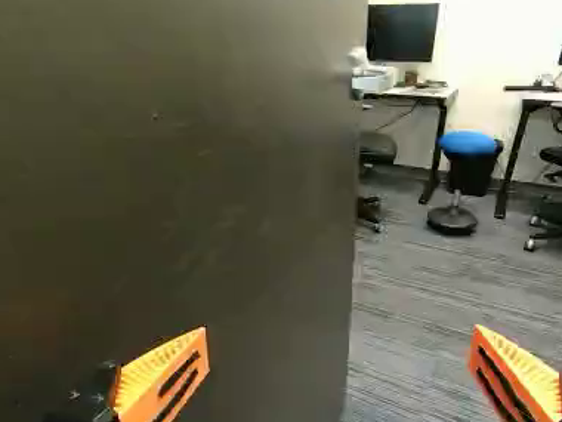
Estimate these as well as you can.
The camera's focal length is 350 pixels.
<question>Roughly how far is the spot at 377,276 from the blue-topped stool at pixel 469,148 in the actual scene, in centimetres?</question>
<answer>Around 87.2 centimetres.</answer>
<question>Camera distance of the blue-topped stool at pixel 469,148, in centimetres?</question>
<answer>The depth is 188.7 centimetres.</answer>
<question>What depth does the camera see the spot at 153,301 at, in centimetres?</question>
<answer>Looks like 19.2 centimetres.</answer>
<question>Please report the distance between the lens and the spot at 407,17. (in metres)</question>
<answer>About 2.575 metres.</answer>
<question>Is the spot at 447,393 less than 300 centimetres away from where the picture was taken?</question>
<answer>yes</answer>
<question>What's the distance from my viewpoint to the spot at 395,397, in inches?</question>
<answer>Somewhere near 43.9 inches.</answer>
